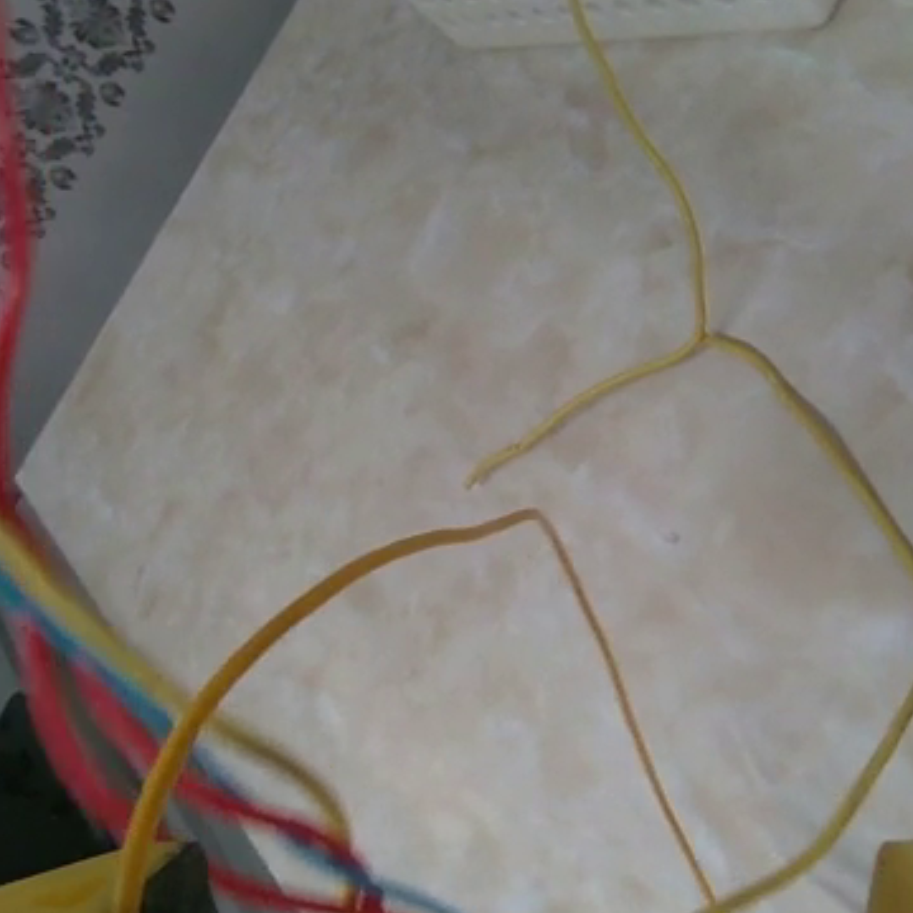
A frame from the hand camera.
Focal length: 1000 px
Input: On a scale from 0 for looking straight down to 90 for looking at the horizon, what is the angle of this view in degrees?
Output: 49
